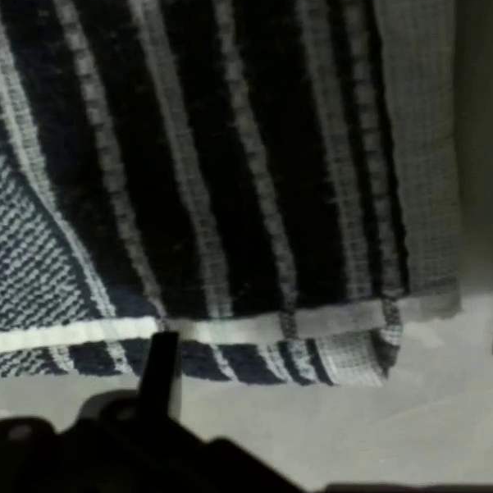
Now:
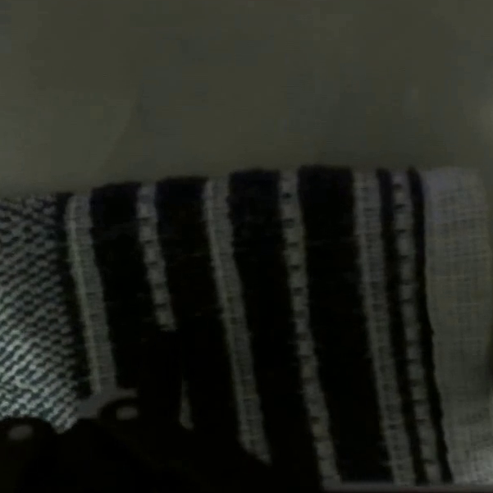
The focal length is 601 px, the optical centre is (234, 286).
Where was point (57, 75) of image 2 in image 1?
out of view
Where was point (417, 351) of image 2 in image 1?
[364, 73]
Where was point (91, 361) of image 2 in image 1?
[4, 98]
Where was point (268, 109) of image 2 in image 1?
out of view
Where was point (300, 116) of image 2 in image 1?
out of view
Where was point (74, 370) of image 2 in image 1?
out of view
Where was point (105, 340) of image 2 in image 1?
[14, 72]
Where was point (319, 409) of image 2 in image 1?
[255, 146]
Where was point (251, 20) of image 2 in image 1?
out of view
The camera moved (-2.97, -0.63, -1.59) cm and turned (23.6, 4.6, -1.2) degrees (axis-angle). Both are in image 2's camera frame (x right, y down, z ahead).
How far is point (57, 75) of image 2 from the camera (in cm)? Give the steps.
In image 1: out of view, so can't triangulate
Depth ~ 17.7 cm
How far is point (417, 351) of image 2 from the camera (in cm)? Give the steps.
In image 1: (364, 73)
Lens distortion: small
Corrected for the turn = (364, 73) rotated by (-23.6, -4.6, 1.2) degrees = (310, 332)
Shift in x = 310 - 417 = -107 px
Pixels from centre = 310 - 234 = 76 px
Depth = (focal length * move right - pixels from centre * move ahead) / shift = (601 * (-2.97) - 76 * (-1.59)) / (-107) = (-1784.97 - (-120.84)) / (-107) = -1664.13 / (-107) = 15.6 cm
